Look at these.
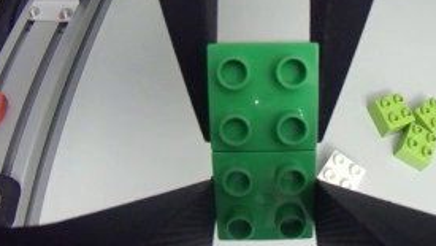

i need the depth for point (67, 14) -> Roughly 12.3 inches from the viewpoint.
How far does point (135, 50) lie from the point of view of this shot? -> Around 13.7 inches.
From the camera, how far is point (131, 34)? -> About 14.0 inches from the camera.
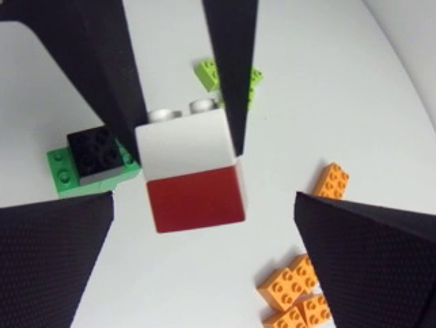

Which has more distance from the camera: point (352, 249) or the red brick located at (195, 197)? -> The red brick located at (195, 197) is more distant.
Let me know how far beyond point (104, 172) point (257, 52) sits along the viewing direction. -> I'd say 8.9 inches.
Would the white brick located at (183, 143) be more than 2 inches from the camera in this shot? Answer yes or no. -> Yes
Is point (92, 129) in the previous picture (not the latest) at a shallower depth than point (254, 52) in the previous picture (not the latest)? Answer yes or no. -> No
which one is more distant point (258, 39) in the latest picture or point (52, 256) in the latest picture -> Point (258, 39) in the latest picture, I'd say.
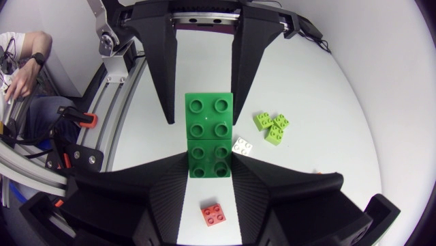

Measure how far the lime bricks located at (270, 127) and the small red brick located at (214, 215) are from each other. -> Somewhere around 8.3 inches.
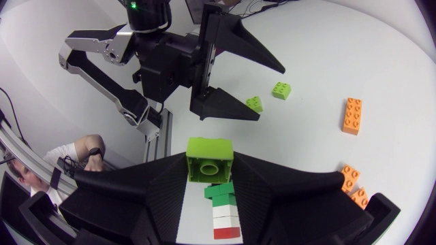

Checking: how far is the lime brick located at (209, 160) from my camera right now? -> Roughly 4.2 inches from the viewpoint.
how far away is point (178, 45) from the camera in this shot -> Estimated at 6.8 inches.
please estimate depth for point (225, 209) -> I'd say 8.3 inches.
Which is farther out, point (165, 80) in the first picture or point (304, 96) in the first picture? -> Point (165, 80) in the first picture is farther.
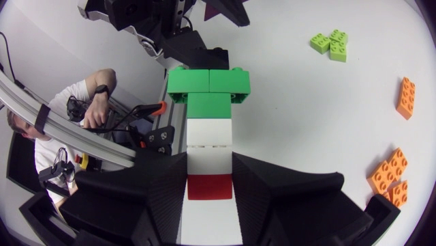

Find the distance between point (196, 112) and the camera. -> I'd say 4.4 inches.
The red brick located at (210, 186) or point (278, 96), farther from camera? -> The more distant is point (278, 96).
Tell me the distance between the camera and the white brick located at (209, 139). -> I'd estimate 4.3 inches.
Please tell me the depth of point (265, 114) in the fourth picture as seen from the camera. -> Approximately 12.5 inches.
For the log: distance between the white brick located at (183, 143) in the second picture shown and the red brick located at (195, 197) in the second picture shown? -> Around 0.7 inches.
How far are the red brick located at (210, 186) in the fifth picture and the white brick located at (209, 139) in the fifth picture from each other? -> My estimate is 1.3 inches.
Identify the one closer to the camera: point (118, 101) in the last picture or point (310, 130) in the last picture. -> That's point (310, 130) in the last picture.
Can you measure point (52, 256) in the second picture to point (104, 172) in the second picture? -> My estimate is 4.9 inches.
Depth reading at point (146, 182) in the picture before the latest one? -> Maybe 1.7 inches.
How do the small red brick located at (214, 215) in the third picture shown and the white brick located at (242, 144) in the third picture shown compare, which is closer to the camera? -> That would be the small red brick.
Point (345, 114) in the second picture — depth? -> That's 17.7 inches.
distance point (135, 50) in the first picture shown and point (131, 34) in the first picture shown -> ~0.9 inches
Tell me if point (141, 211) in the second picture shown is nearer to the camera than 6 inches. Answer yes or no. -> No
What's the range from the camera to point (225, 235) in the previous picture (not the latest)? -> That's 7.1 inches.
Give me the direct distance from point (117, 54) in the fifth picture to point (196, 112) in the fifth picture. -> Roughly 51.8 inches.
